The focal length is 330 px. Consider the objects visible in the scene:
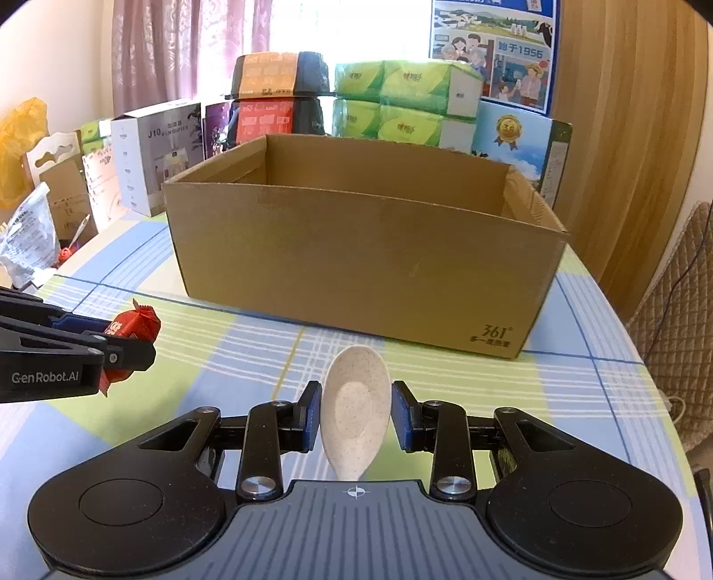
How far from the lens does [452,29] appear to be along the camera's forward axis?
0.403 meters

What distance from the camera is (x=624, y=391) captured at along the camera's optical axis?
24.9cm

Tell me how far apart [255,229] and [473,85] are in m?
0.405

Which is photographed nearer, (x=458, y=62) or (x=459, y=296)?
(x=459, y=296)

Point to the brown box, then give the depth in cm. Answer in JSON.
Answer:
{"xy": [356, 249], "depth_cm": 24.4}

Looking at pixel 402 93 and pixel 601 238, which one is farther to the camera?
pixel 601 238

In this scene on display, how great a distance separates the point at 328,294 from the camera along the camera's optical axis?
278 mm

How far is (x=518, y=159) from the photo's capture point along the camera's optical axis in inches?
17.74

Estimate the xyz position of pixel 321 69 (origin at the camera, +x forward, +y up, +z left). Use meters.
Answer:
(0.460, 0.407, 0.062)

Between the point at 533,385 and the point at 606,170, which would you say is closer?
the point at 533,385

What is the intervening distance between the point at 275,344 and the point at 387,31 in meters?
1.650

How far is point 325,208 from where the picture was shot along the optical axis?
0.227 meters

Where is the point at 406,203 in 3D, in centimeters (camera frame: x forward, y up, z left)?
(21.3, 7.0, -3.3)

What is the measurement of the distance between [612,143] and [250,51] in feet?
4.678

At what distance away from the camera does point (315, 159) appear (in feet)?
1.349

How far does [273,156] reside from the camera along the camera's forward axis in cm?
41.8

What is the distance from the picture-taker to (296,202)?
0.751 feet

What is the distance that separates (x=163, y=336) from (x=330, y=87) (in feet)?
1.589
